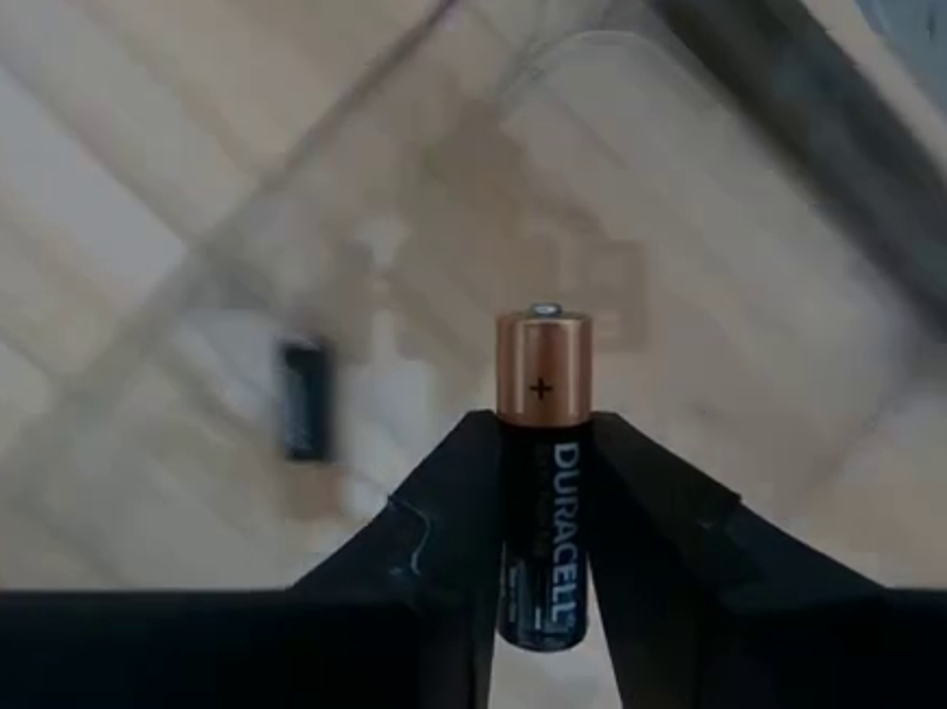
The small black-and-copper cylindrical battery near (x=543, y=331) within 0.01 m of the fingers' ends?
No
